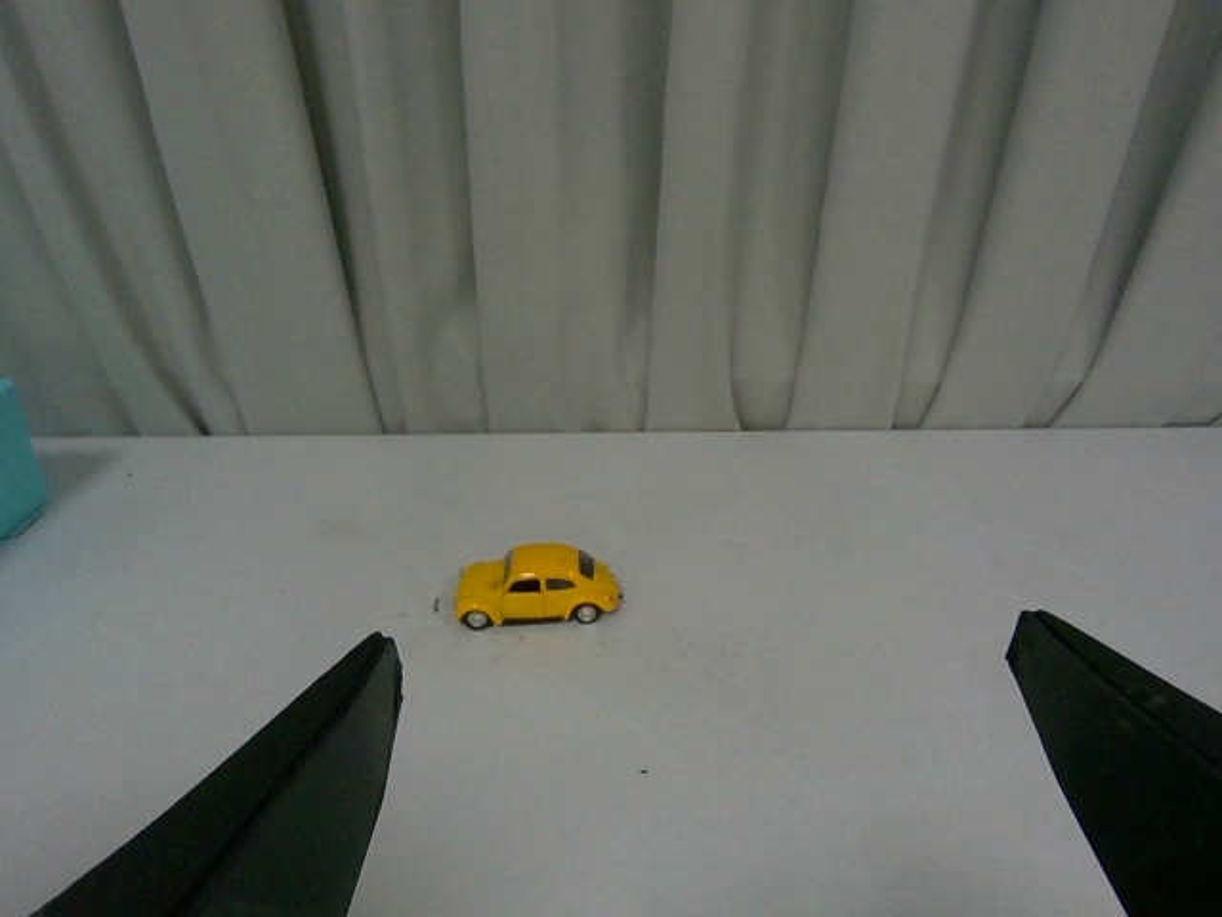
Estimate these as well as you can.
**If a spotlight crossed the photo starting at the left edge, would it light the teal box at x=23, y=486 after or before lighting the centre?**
Before.

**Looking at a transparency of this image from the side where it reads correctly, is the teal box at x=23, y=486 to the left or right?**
Left.

